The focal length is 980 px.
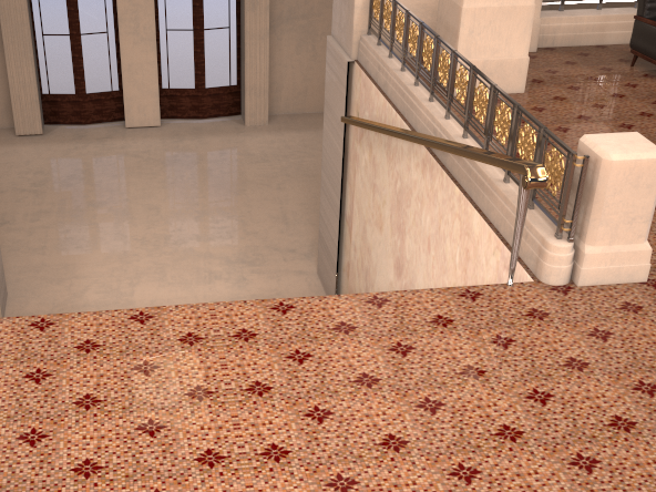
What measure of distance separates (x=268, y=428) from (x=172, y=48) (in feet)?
44.3

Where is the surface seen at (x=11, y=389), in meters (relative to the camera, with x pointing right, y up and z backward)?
(-1.62, -0.73, -4.84)

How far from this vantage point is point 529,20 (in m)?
9.29

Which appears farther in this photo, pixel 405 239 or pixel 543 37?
pixel 543 37

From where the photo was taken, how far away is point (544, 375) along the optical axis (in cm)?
518

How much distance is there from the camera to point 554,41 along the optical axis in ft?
36.1

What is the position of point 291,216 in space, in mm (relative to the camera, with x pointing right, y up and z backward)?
(-524, 410, -14203)

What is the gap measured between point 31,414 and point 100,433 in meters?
0.39

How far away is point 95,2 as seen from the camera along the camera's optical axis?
16.6 metres

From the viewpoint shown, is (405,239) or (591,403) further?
(405,239)

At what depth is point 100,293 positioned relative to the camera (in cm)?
1196

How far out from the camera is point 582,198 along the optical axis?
6.07 metres

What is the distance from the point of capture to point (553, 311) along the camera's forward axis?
19.0 ft

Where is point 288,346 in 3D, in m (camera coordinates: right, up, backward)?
(-0.21, -0.55, -5.34)

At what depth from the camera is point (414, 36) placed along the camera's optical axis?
884 centimetres

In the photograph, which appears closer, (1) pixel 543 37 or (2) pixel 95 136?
(1) pixel 543 37

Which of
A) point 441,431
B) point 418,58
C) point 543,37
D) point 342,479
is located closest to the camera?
point 342,479

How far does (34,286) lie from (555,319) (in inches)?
317

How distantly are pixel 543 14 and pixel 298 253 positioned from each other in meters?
4.23

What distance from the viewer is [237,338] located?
5391 millimetres

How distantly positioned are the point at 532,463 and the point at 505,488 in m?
0.24

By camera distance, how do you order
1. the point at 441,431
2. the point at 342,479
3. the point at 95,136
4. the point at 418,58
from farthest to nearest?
the point at 95,136, the point at 418,58, the point at 441,431, the point at 342,479

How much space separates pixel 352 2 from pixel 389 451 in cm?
669
